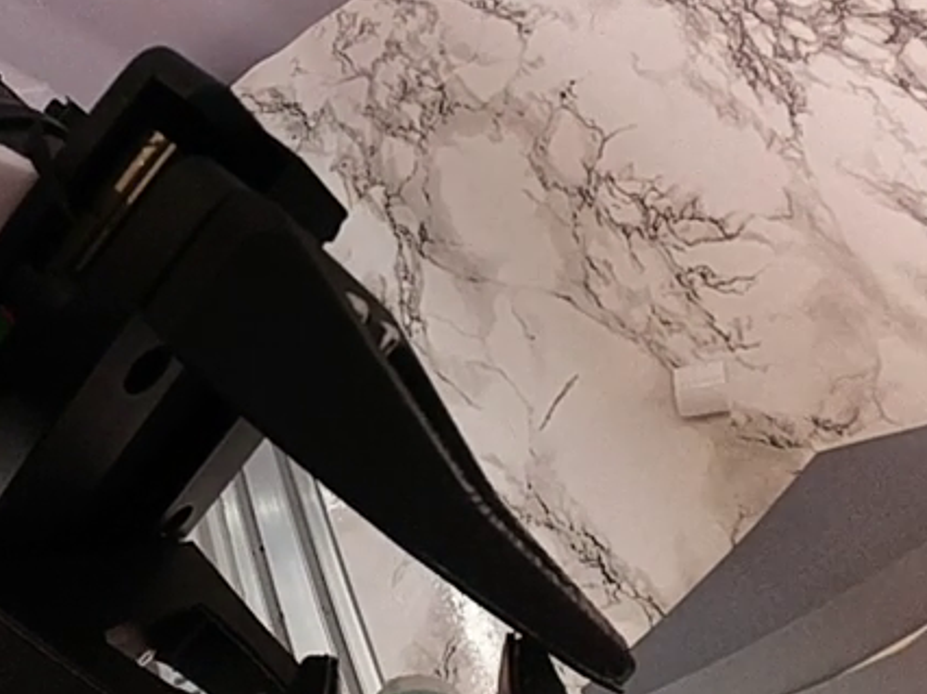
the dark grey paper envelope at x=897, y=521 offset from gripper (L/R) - 179 mm right.
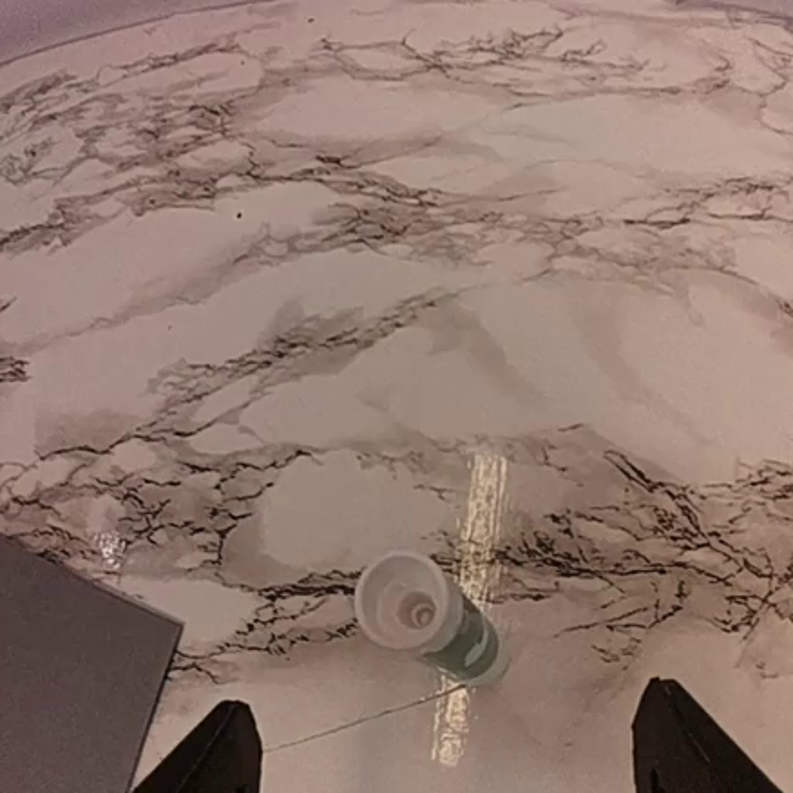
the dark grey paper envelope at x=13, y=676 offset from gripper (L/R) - 160 mm left.
